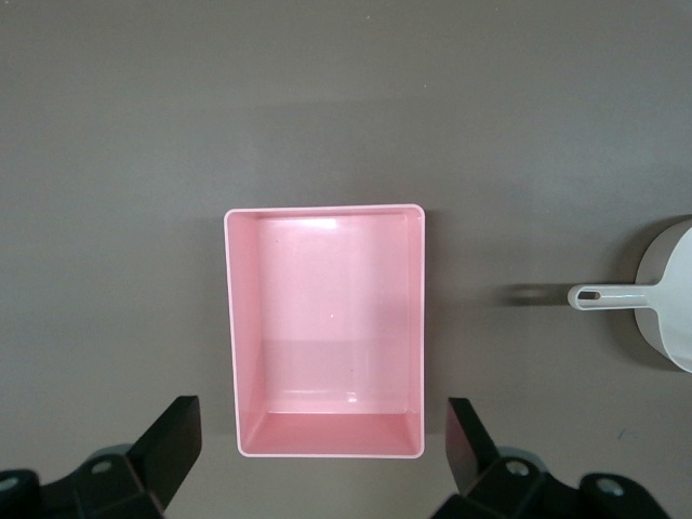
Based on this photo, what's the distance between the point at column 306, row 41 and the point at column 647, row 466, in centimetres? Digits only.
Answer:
79.8
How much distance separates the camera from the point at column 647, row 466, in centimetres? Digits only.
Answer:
62.6
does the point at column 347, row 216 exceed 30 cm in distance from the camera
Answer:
Yes.
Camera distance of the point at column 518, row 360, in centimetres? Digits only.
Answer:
61.6
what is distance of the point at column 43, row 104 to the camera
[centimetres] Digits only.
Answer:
60.3
